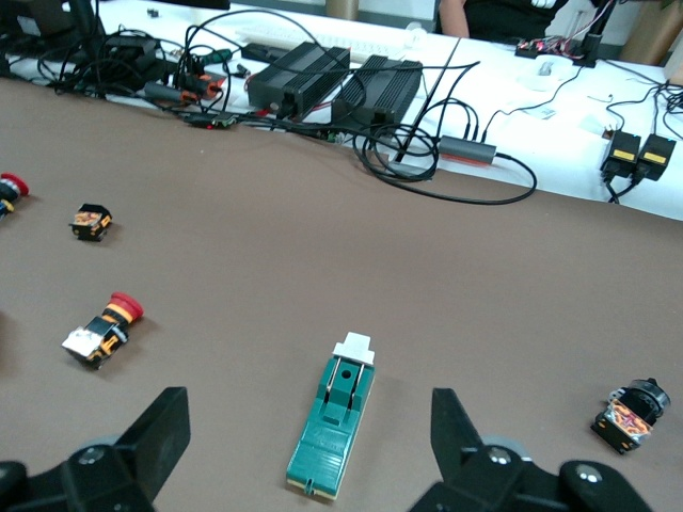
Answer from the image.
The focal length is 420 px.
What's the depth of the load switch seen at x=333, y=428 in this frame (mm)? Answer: 354
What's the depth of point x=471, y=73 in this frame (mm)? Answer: 992
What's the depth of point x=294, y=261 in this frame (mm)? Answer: 532
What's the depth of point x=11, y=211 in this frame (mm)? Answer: 578
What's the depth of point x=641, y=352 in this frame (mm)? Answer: 451
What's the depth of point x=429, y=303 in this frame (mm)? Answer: 491
